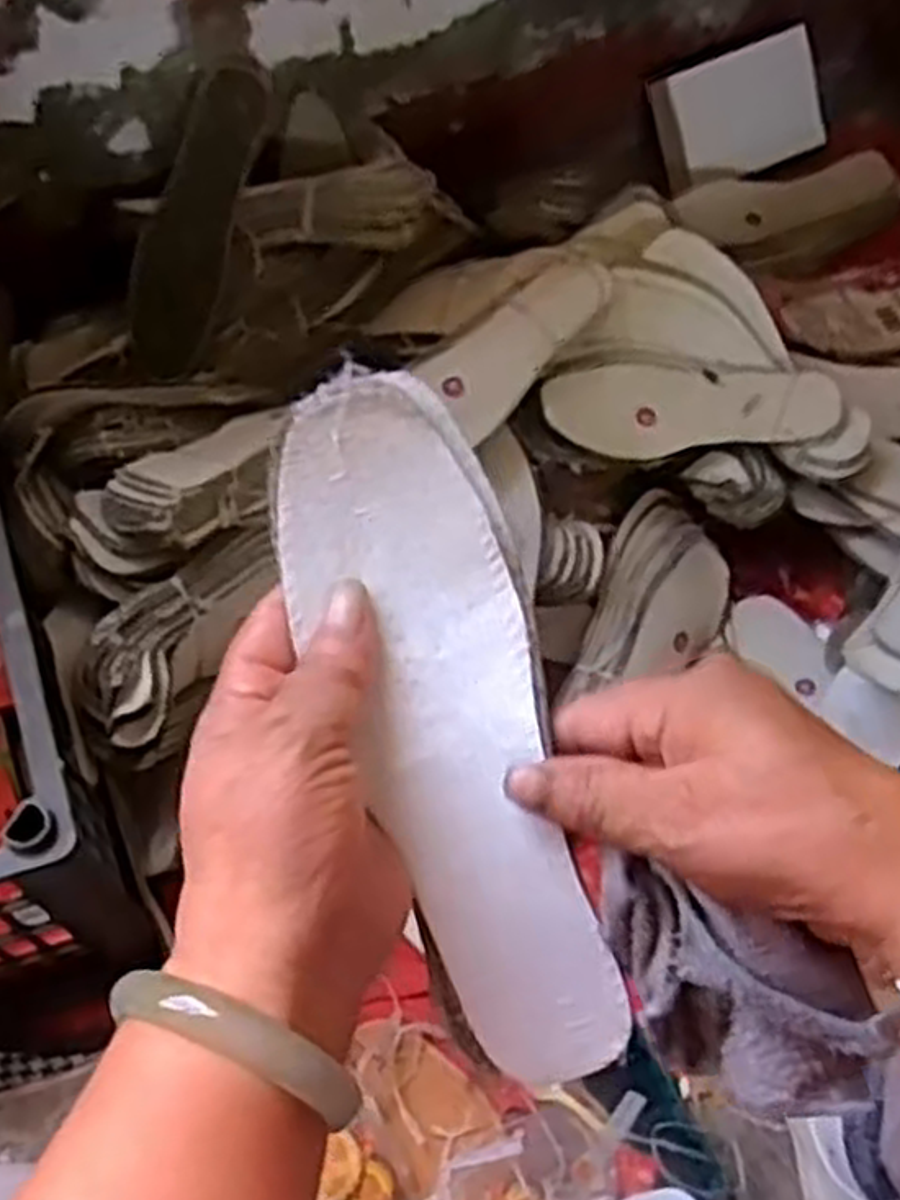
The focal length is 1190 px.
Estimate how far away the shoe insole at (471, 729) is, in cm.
36.5
